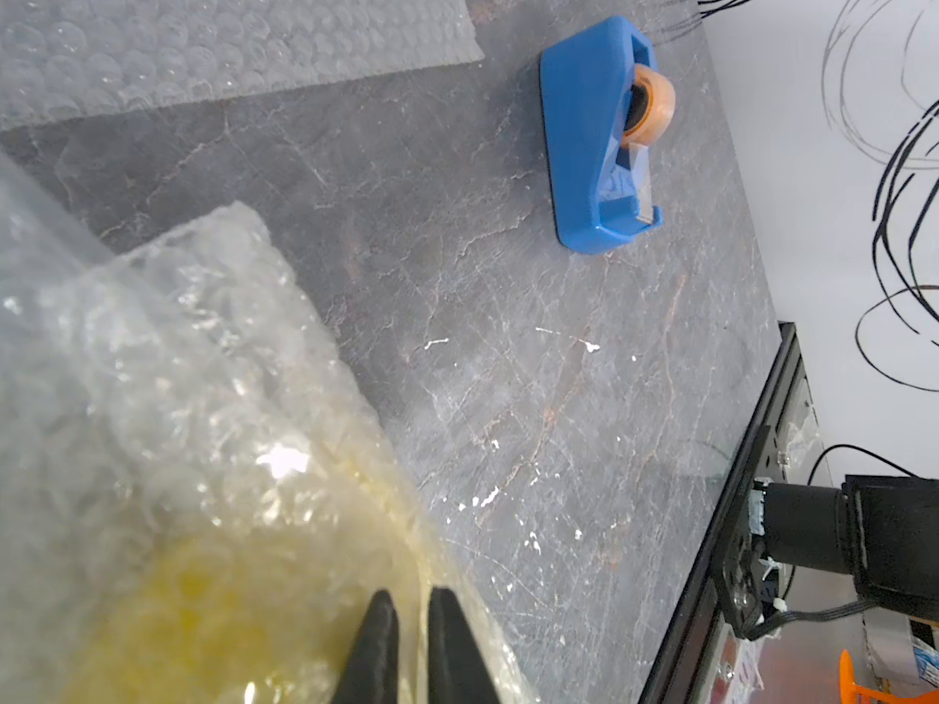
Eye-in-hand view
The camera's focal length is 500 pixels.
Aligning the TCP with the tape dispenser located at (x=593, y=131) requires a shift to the right.
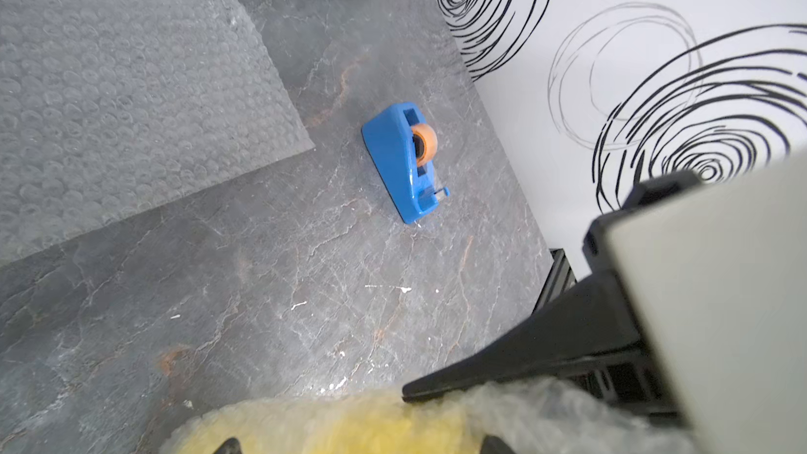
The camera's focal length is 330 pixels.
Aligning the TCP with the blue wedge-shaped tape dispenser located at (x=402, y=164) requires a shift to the right.
